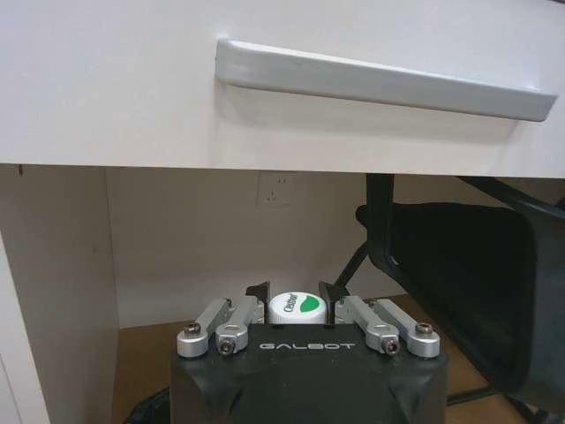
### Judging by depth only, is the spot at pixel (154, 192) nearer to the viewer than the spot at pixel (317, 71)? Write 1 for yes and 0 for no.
0

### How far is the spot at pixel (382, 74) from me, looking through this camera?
18.3 cm

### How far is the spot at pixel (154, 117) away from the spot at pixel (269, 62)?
6.7 cm

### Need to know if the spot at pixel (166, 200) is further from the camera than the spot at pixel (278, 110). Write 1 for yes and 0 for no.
1

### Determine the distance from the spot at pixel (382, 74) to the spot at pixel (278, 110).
6.0 cm

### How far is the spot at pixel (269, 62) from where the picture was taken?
16.4 cm

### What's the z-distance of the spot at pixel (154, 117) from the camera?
18.3 cm

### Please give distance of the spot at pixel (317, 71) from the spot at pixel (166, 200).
63.2 cm

